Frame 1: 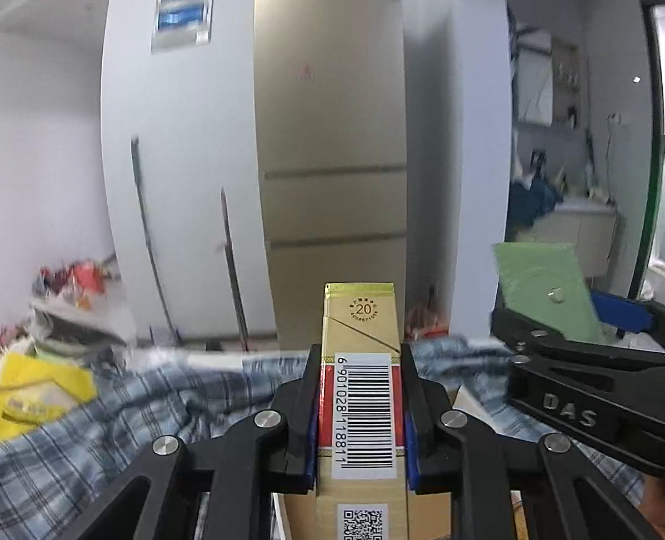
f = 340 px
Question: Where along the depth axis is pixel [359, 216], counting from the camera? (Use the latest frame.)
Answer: Approx. 1.202 meters.

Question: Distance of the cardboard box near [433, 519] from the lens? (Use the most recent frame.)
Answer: Approx. 0.254 meters.

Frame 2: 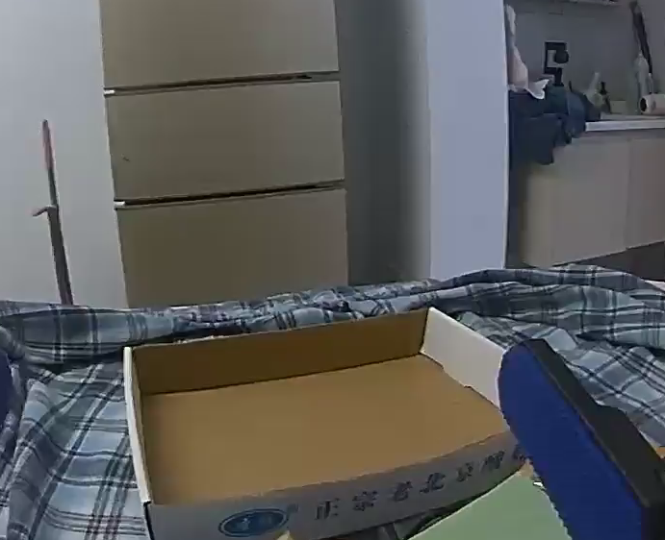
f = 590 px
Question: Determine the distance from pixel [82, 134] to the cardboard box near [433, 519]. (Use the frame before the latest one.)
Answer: Approx. 3.606 meters.

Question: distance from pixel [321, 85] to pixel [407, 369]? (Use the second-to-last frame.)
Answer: Approx. 1.130 meters.

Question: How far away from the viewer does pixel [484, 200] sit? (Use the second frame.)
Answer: Approx. 1.550 meters.

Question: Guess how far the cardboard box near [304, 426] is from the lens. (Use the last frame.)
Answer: Approx. 0.380 meters.

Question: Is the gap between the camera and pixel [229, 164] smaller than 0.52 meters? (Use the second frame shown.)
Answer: Nope.

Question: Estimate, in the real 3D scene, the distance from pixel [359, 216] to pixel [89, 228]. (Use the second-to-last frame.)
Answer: Approx. 2.833 meters.

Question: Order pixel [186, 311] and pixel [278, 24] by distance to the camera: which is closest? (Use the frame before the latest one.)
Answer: Pixel [278, 24].

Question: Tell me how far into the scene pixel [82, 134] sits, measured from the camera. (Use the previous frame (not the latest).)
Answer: Approx. 2.398 meters.

